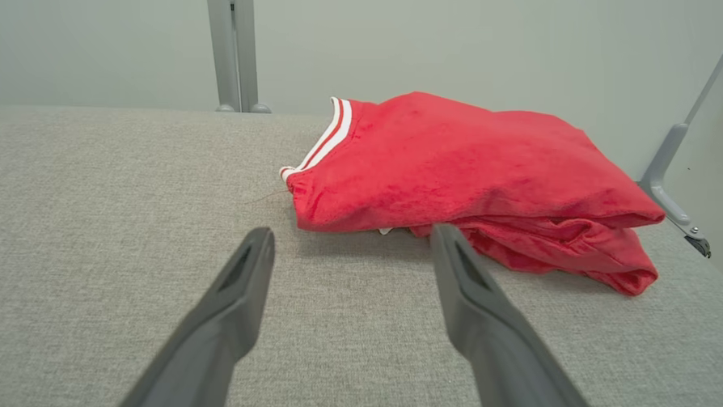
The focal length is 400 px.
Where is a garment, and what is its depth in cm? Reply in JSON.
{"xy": [419, 160], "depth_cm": 23.9}
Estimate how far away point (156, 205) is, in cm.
27.3
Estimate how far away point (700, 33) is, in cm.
74.7
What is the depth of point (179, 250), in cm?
24.0
